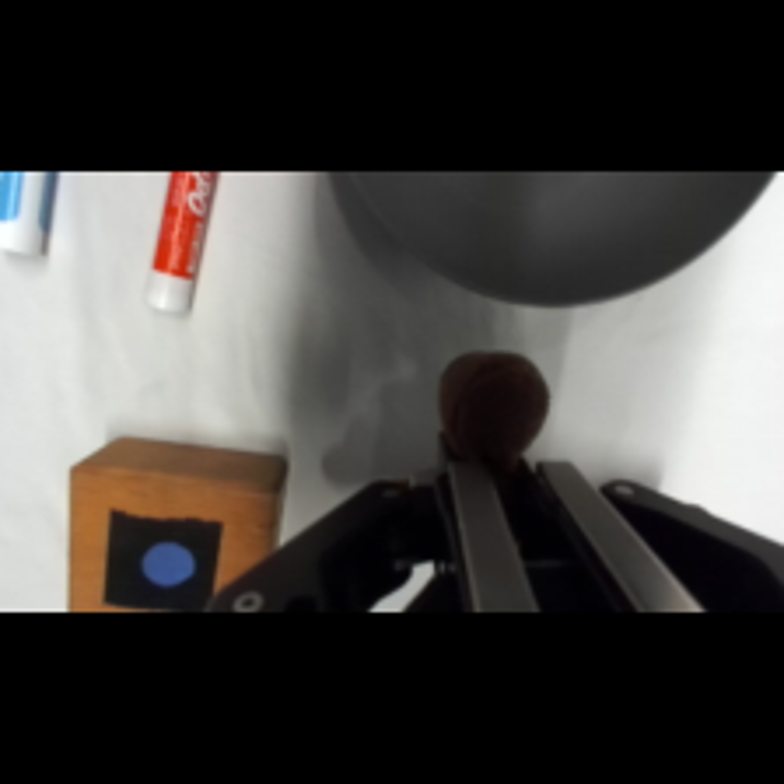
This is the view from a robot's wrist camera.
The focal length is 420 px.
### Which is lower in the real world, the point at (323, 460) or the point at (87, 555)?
The point at (323, 460).

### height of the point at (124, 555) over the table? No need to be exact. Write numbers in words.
Four centimetres.

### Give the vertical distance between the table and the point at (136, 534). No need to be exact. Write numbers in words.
Four centimetres.

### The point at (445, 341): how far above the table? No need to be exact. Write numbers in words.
Zero centimetres.

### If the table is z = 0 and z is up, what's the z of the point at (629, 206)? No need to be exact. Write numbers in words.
Two centimetres.

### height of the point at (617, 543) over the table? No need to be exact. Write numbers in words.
Fifteen centimetres.

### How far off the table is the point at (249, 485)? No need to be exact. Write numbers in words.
Three centimetres.

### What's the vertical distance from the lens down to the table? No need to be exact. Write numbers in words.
Twenty-two centimetres.

